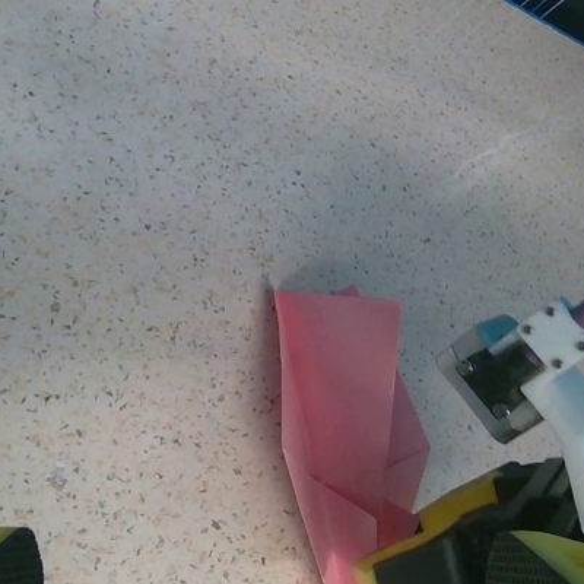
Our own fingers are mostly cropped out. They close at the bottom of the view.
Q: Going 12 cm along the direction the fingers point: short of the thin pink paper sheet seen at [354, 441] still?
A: yep
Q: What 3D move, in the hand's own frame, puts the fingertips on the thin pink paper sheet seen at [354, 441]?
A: 4.4 cm to the right; 9.3 cm down; 16.0 cm forward
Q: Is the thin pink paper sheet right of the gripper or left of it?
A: right
